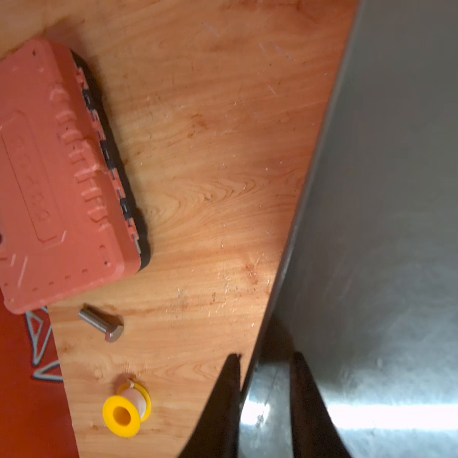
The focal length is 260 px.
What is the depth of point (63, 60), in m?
0.28
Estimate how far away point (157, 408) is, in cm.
36.2
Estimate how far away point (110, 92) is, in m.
0.32
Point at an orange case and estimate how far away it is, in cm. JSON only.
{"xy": [25, 126], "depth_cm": 28.4}
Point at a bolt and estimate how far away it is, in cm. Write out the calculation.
Position in the image: (112, 329)
Edge pixels: (78, 315), (120, 335)
Apparent size = √((120 − 78)² + (335 − 315)²) = 47 px
Actual size ≈ 6.4 cm
Depth = focal length × actual size ÷ apparent size = 260 × 6.4 ÷ 47 = 35.4 cm
